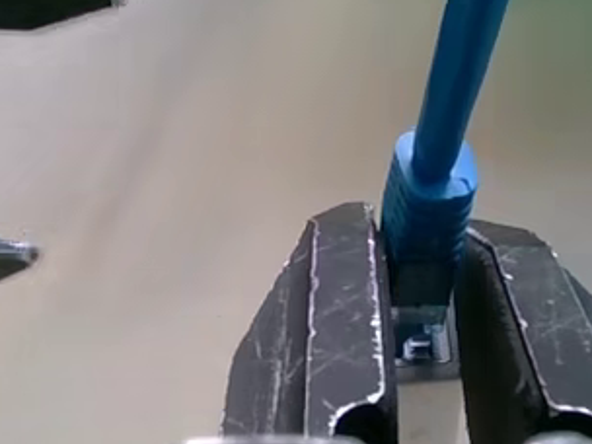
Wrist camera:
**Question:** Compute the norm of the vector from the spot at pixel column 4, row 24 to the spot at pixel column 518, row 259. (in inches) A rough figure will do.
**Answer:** 7 inches.

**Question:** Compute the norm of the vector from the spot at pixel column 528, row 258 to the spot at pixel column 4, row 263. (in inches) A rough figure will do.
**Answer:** 5 inches.

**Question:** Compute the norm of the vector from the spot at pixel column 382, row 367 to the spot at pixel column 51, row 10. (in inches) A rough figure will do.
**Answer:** 7 inches.

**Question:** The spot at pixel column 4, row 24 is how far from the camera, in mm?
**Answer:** 205 millimeters.

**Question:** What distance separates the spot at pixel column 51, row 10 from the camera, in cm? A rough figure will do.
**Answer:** 20 centimeters.

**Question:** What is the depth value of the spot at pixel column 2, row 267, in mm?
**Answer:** 161 millimeters.

